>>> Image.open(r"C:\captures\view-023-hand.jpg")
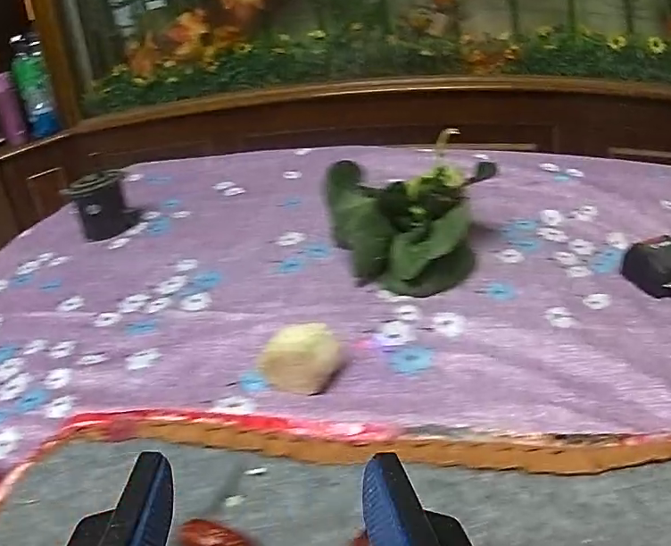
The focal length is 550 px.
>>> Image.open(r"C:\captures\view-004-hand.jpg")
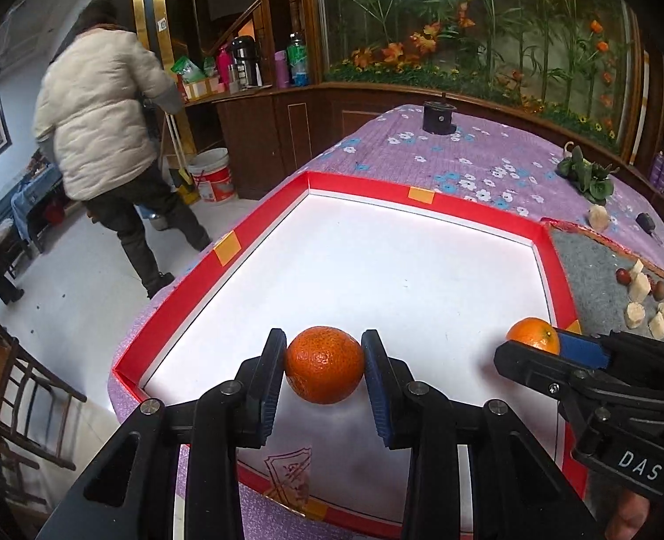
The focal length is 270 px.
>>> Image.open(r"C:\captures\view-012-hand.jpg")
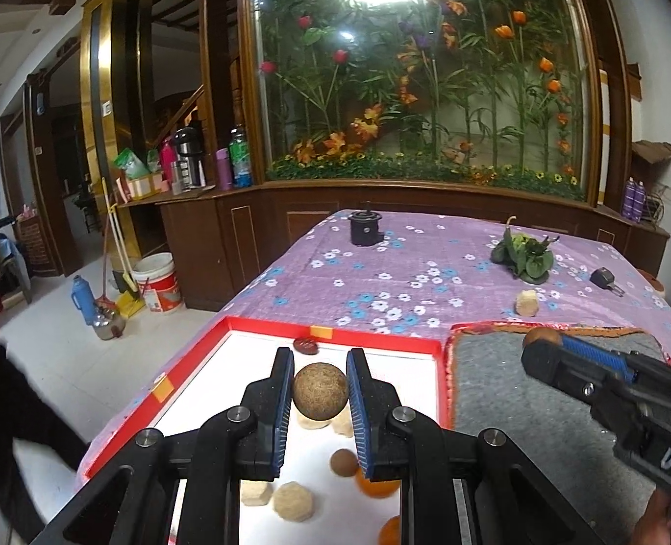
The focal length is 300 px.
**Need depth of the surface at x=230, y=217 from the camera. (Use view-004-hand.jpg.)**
Its depth is about 165.6 centimetres.

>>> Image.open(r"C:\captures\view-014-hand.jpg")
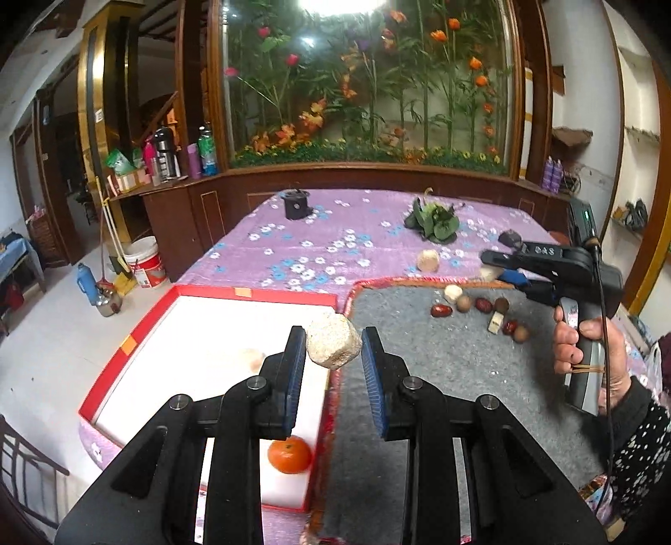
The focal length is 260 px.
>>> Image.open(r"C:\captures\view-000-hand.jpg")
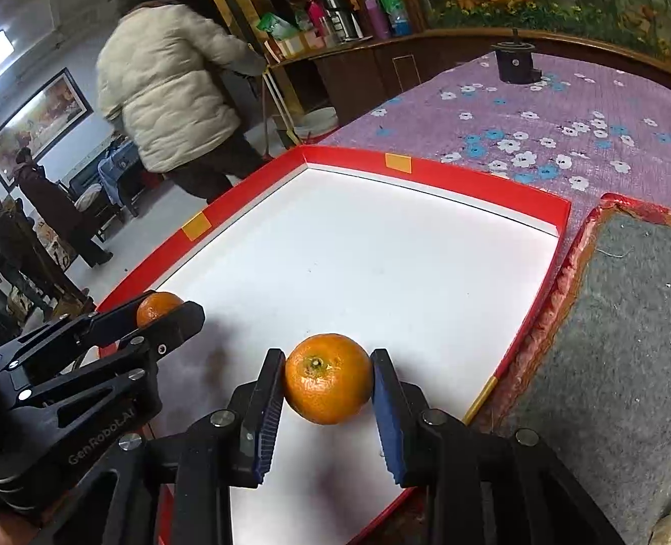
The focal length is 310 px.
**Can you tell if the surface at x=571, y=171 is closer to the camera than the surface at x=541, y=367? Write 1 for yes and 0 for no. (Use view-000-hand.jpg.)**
0

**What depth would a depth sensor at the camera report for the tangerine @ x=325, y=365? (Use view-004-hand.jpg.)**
Maybe 9.9 centimetres.

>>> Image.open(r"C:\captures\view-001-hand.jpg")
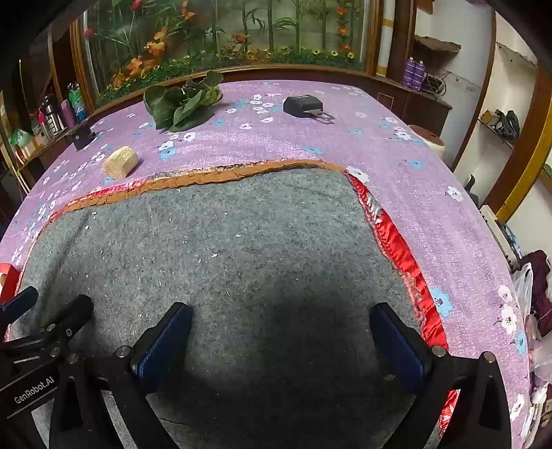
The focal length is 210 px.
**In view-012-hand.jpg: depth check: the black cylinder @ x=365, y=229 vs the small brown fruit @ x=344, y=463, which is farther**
The more distant is the black cylinder.

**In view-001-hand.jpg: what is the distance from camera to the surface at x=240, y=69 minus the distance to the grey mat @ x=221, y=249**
The surface at x=240, y=69 is farther by 71.5 centimetres.

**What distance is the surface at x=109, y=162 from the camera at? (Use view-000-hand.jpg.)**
It's roughly 255.2 centimetres from the lens.

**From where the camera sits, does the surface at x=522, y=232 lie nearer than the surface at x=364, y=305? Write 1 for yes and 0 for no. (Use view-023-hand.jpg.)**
0

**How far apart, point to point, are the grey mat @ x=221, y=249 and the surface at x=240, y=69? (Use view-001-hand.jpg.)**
approx 120.8 centimetres

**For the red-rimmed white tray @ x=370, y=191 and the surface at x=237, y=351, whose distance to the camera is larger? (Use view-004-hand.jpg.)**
The red-rimmed white tray @ x=370, y=191, I'd say.

